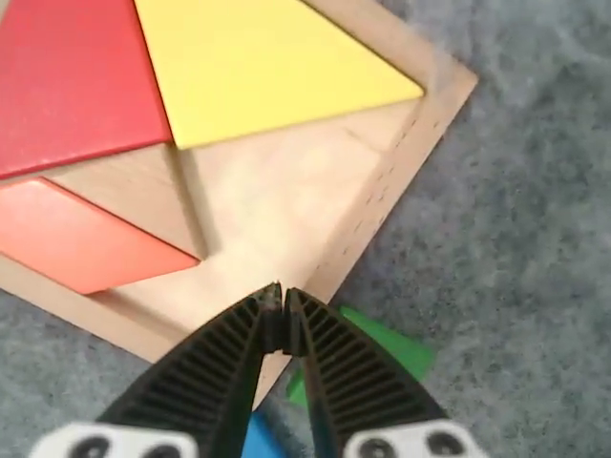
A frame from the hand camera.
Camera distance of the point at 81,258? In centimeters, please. The point at 81,258 sits about 12.5 cm away.
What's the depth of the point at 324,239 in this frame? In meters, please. I'd say 0.135 m.
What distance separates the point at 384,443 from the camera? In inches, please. It's roughly 2.9 in from the lens.
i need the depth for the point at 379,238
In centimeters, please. That's 14.0 cm.
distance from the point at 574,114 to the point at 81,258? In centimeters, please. Approximately 15.3 cm.
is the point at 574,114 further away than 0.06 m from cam yes
